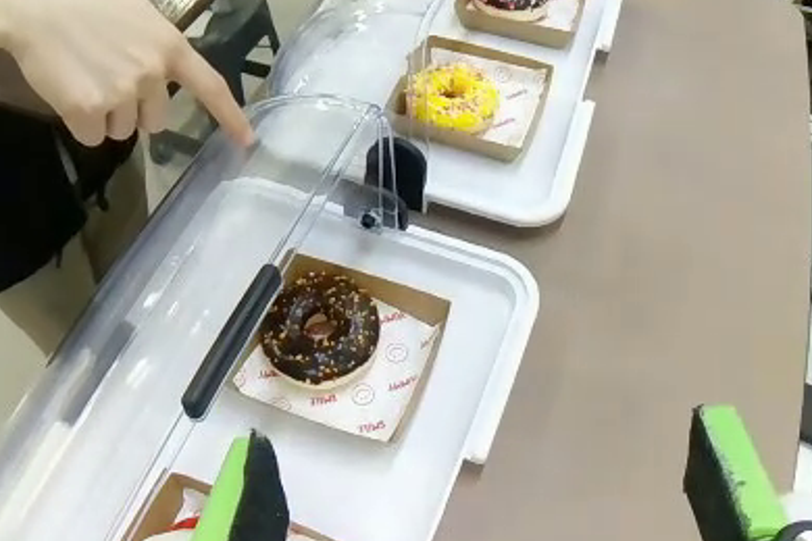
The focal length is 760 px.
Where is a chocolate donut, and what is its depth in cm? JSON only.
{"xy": [321, 325], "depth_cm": 57.2}
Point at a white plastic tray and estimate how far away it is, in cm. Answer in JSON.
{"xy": [371, 494], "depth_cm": 51.2}
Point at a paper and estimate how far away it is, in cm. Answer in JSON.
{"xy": [367, 408], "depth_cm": 55.4}
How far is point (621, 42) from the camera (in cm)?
85.4
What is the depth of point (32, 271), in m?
0.721
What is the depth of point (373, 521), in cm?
49.9
